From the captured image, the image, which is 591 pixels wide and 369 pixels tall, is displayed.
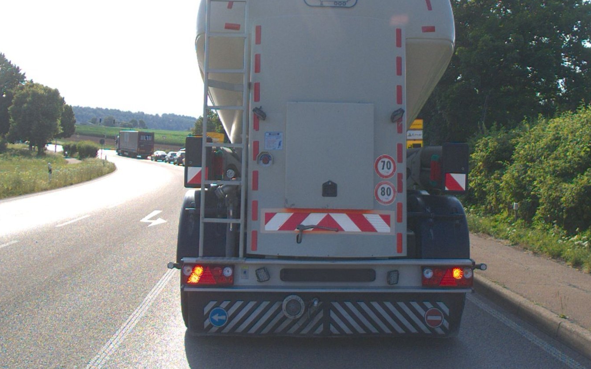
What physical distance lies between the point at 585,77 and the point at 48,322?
2310 centimetres

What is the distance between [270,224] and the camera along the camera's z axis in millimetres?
5897

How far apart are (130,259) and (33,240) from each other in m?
3.02

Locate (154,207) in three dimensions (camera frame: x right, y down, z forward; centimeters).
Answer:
(-441, 68, 2234)

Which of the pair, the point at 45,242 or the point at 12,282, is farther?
the point at 45,242

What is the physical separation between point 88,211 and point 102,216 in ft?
7.08

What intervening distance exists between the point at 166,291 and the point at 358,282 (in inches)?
130

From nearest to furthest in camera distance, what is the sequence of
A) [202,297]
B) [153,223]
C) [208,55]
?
1. [202,297]
2. [208,55]
3. [153,223]

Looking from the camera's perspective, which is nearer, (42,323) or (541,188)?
(42,323)

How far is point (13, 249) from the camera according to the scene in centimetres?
1185

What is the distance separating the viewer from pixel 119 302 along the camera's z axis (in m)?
7.68

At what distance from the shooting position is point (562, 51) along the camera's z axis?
28.3 metres

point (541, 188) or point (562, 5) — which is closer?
point (541, 188)

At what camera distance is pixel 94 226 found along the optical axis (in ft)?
52.1

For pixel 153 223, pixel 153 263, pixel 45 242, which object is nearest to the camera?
pixel 153 263

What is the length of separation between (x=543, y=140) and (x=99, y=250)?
9151mm

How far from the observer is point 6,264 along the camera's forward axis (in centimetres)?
1026

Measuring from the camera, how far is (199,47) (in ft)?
19.2

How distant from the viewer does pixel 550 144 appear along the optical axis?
14.4 m

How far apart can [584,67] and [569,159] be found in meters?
14.3

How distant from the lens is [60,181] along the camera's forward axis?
34.5m

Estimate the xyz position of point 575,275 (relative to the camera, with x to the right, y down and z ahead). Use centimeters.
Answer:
(364, 113, 931)

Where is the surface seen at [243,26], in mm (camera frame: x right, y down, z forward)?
(-460, -1338, 6279)
